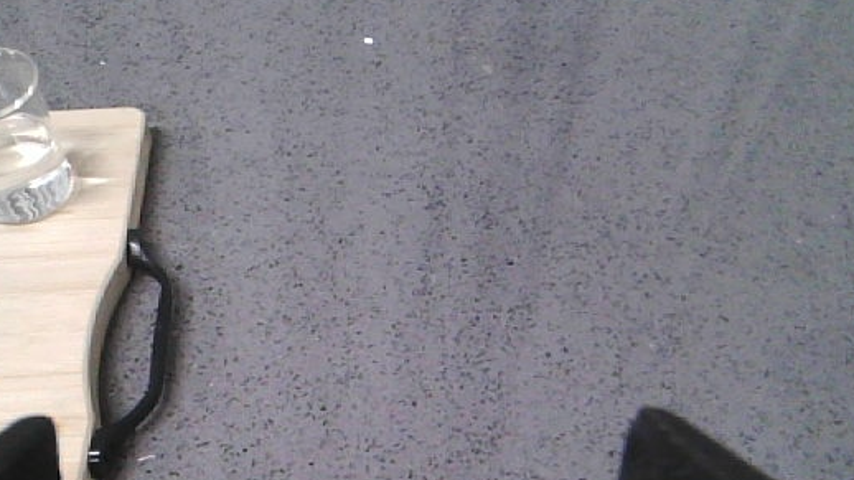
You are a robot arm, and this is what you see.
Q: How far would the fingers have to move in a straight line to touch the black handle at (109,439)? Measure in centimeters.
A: 19.7 cm.
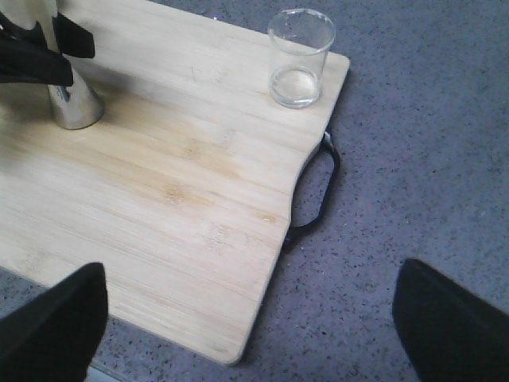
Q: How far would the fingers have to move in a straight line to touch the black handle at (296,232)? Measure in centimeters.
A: 15.8 cm.
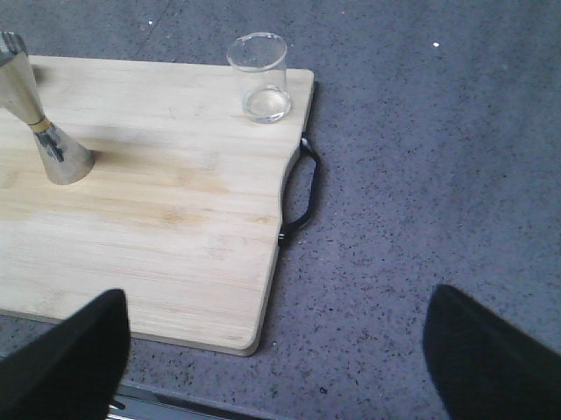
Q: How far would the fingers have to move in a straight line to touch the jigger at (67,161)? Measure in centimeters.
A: 29.9 cm.
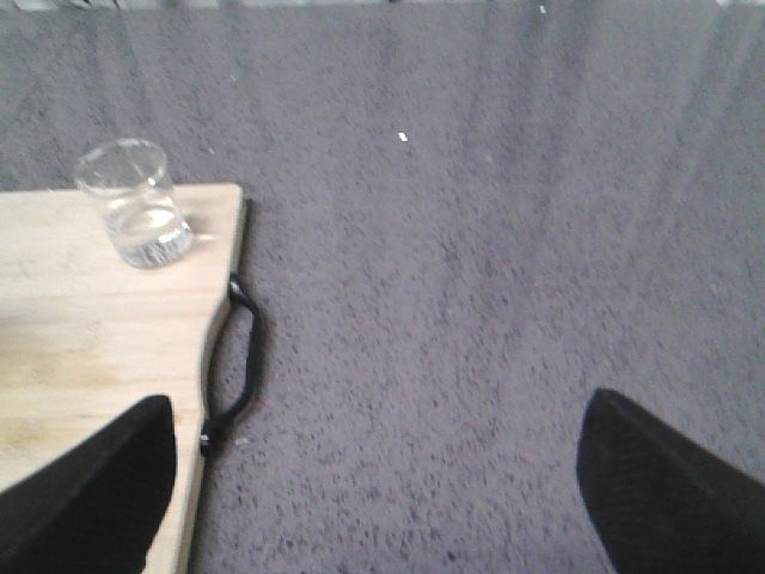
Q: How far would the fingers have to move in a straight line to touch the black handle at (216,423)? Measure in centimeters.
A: 19.9 cm.
